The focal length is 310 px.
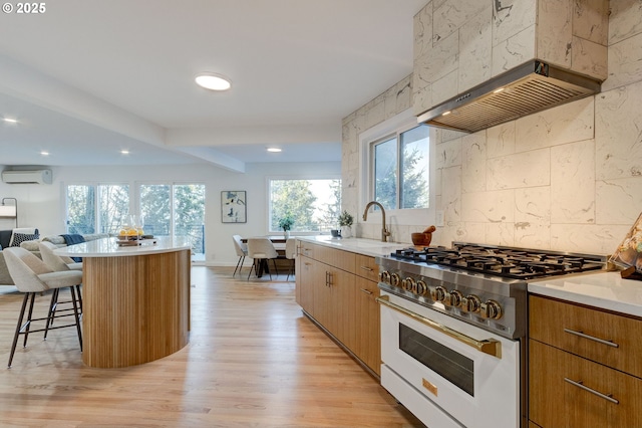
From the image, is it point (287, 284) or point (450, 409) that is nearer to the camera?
point (450, 409)

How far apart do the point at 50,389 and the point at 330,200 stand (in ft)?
18.4

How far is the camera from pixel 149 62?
7.99ft

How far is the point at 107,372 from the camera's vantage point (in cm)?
233

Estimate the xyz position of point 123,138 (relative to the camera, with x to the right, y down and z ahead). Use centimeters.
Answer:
(-291, -112, 459)

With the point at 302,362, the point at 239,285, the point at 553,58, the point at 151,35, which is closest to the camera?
the point at 553,58

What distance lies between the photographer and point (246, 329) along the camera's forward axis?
321cm

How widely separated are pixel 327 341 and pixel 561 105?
96.2 inches

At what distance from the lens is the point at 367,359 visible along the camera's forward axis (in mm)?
2145

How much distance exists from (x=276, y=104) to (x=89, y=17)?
5.95ft

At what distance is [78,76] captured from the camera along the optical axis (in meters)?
2.71

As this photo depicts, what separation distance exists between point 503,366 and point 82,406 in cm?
233

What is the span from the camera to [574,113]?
4.79 ft

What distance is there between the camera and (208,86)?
2807 mm

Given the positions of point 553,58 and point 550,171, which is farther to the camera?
point 550,171

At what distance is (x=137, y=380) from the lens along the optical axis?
7.25 feet

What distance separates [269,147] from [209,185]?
107 inches

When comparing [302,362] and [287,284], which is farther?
[287,284]

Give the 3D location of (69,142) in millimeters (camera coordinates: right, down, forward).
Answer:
(-3994, -1140, 4953)

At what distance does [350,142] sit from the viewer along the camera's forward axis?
3.72 m

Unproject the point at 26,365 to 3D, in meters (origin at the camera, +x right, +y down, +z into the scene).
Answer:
(-2.27, 1.16, 2.40)

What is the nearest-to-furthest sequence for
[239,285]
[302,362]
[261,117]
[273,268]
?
[302,362], [261,117], [239,285], [273,268]

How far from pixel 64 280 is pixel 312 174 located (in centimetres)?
515
